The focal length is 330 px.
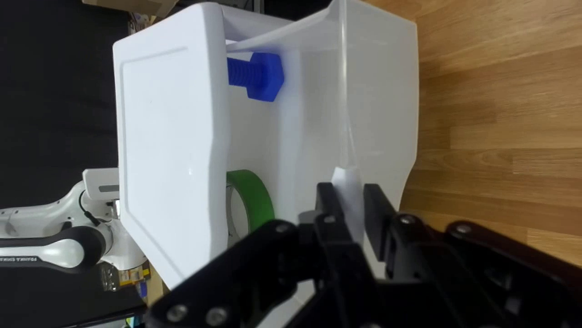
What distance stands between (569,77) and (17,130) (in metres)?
2.021

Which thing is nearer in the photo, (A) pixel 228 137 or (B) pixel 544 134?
(A) pixel 228 137

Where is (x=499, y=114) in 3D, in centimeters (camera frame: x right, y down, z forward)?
(21.5, -5.3, 34.4)

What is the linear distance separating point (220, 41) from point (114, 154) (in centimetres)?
182.3

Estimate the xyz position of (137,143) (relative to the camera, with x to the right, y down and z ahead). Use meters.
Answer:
(-0.223, -0.032, 0.487)

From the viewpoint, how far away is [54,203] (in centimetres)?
98.3

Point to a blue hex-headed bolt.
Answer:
(261, 75)

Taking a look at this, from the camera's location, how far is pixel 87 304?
182.8 cm

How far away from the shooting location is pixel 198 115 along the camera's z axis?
0.924 ft

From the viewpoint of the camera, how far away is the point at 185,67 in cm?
30.1

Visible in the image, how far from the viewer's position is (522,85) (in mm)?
325

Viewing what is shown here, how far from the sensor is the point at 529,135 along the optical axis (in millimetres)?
323

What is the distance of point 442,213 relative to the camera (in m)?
0.404

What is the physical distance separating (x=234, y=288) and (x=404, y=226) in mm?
67

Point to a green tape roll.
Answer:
[255, 196]

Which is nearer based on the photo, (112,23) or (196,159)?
(196,159)

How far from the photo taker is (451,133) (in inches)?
15.31

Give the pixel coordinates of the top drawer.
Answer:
(323, 114)

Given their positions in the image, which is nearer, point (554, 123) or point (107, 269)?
point (554, 123)

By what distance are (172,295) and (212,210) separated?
0.630 ft
